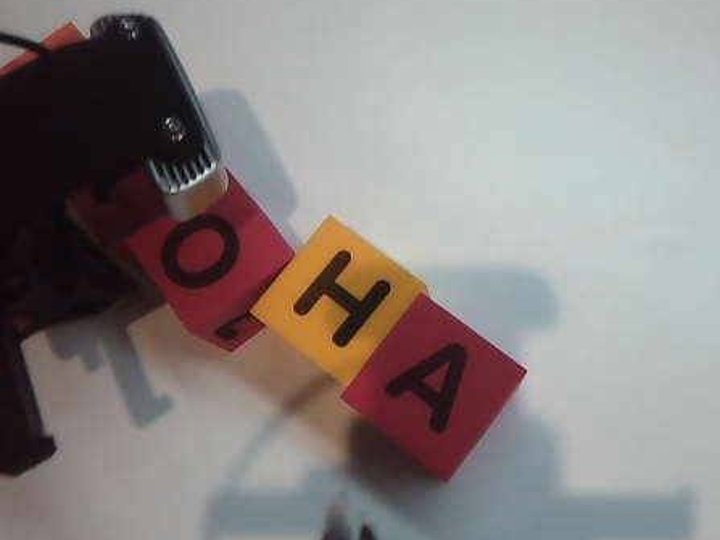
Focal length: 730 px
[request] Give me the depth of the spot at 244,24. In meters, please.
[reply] That's 0.383 m.
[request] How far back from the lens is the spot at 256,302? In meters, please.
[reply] The camera is 0.304 m from the spot at 256,302.
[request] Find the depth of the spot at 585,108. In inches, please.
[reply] 13.6 in or so.
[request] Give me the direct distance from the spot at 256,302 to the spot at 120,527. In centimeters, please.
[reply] About 11.5 cm apart.
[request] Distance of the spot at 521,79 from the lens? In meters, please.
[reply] The camera is 0.353 m from the spot at 521,79.
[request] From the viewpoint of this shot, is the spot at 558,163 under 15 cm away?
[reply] No
